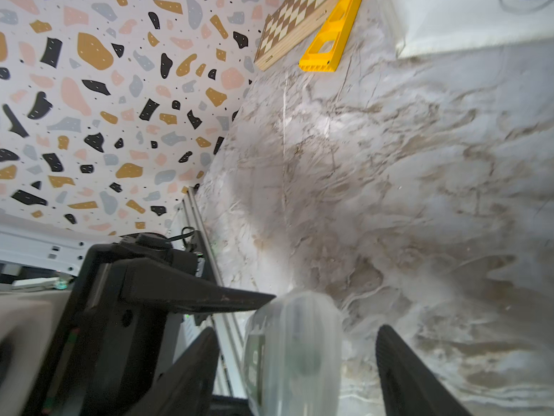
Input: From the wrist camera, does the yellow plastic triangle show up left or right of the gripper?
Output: right
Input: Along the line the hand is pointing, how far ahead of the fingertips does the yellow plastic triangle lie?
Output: 39.6cm
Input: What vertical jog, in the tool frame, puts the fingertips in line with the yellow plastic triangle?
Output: up: 14.4cm
